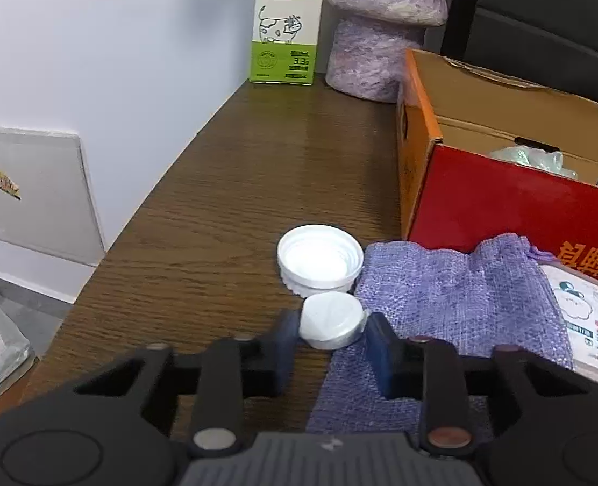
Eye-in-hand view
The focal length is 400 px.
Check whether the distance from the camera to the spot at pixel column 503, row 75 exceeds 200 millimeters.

Yes.

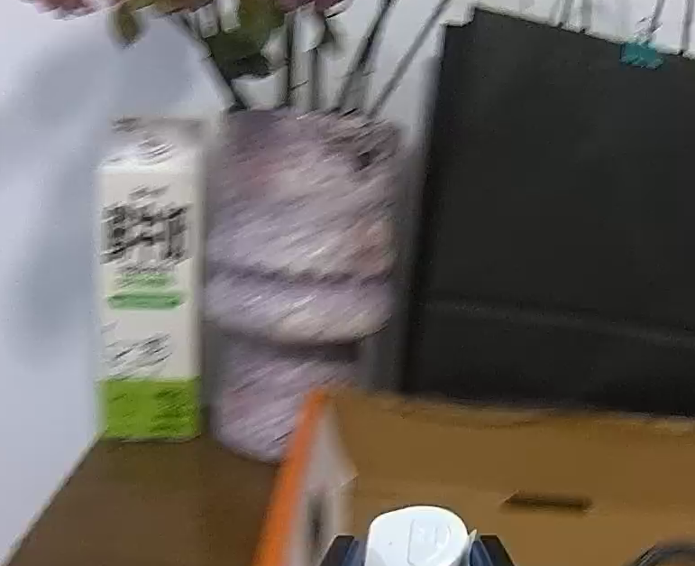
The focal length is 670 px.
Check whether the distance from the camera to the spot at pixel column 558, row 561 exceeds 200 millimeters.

Yes.

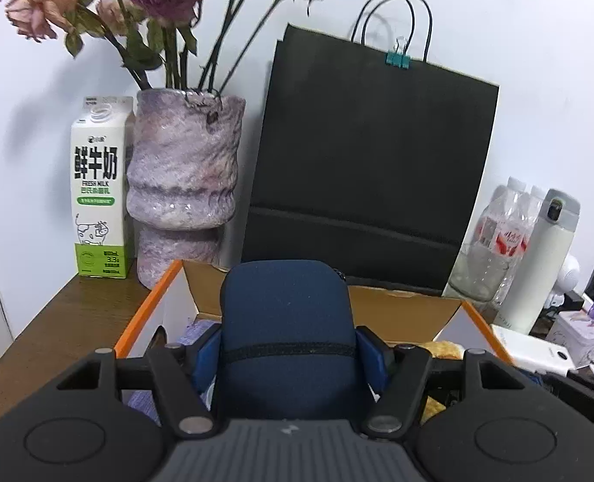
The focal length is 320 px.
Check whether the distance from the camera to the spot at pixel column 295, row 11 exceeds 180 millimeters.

Yes.

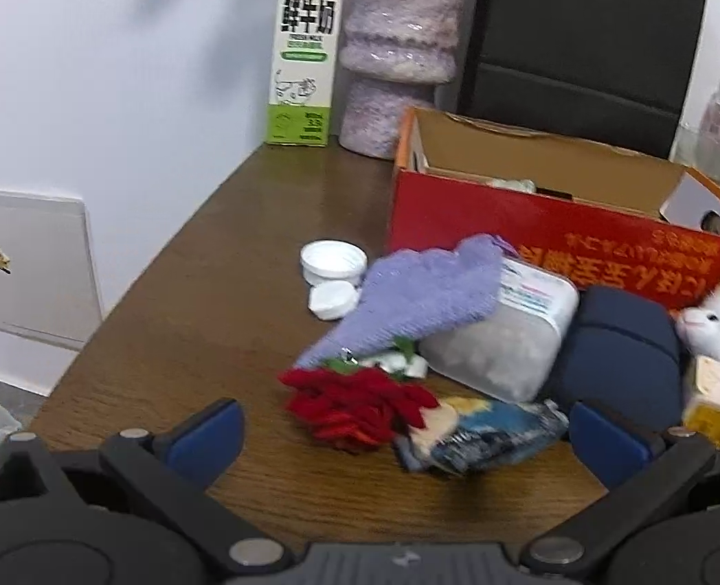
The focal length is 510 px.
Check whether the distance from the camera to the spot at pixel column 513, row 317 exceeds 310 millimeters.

No.

